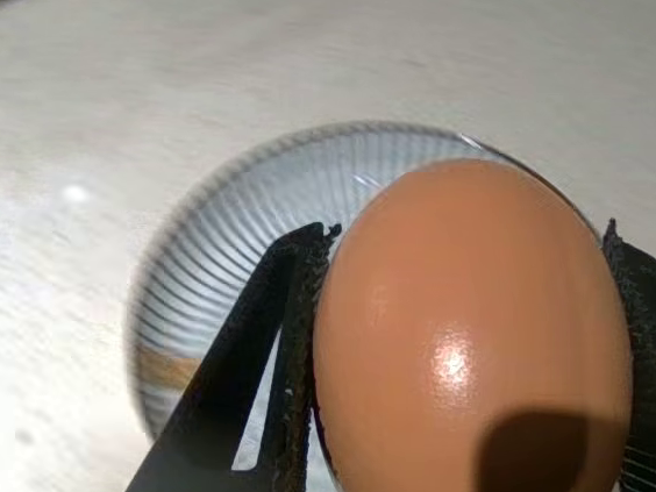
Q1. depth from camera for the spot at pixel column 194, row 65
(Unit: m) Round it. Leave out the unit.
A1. 0.38

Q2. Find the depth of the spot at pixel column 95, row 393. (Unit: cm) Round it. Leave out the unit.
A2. 28

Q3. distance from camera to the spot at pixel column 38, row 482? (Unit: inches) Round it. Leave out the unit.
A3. 10

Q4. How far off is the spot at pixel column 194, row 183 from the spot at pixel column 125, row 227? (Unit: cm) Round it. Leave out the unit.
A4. 4

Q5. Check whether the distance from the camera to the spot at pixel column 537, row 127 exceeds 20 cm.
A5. Yep.

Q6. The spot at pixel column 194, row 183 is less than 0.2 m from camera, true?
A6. Nope.

